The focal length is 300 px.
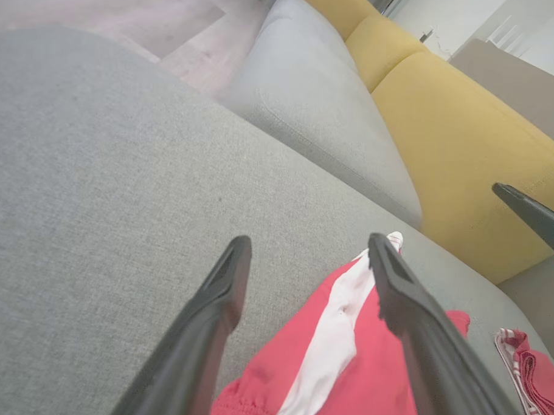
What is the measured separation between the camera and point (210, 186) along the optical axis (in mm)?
277

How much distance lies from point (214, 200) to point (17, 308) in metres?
0.146

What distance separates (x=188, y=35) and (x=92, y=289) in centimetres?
141.4

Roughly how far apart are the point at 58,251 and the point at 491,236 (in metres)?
0.824

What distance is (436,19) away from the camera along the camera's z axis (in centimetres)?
186.1

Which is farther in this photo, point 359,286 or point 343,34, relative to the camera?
point 343,34

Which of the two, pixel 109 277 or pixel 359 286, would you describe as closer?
pixel 109 277

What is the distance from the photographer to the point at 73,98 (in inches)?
10.30

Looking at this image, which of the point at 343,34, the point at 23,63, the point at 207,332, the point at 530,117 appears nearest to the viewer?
the point at 207,332

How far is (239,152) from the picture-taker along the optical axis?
13.48 inches

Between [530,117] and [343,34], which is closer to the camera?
[530,117]

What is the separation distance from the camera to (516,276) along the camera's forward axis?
31.01 inches

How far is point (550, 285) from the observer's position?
27.69 inches

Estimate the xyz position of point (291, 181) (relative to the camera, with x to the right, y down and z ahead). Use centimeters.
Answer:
(1.8, -3.1, 36.0)

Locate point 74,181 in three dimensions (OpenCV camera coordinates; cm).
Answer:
(-13.6, -1.8, 21.2)

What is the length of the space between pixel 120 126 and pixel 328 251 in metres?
0.225

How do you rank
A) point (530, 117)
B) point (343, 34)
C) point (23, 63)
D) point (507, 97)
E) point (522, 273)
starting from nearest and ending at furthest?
point (23, 63) < point (522, 273) < point (530, 117) < point (507, 97) < point (343, 34)

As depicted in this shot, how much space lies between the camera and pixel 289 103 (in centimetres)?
61.1

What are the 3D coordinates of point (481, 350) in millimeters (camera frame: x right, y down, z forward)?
(265, 188, 363)

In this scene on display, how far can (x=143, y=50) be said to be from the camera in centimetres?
103.4

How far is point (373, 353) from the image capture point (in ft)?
0.767

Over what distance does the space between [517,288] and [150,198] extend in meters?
0.966

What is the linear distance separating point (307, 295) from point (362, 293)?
0.053m
